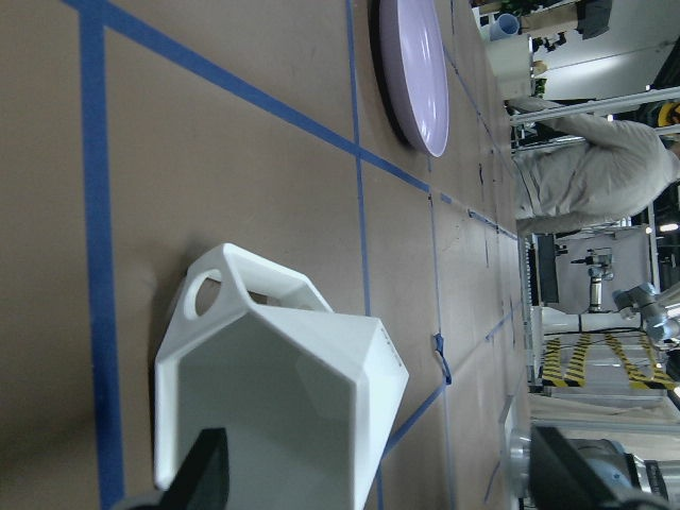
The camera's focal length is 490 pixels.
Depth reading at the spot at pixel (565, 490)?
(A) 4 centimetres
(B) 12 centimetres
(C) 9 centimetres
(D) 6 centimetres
B

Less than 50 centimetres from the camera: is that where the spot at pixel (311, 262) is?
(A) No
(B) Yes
B

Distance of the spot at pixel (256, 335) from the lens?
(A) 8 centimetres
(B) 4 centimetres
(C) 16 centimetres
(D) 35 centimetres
C

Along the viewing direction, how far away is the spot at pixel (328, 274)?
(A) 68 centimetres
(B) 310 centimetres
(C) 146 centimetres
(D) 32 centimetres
D

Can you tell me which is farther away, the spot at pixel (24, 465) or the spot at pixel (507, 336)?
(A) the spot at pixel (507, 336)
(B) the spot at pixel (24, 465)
A

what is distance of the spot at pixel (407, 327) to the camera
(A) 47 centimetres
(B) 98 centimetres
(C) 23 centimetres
A

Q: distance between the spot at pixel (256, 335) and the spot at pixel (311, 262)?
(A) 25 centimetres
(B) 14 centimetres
B

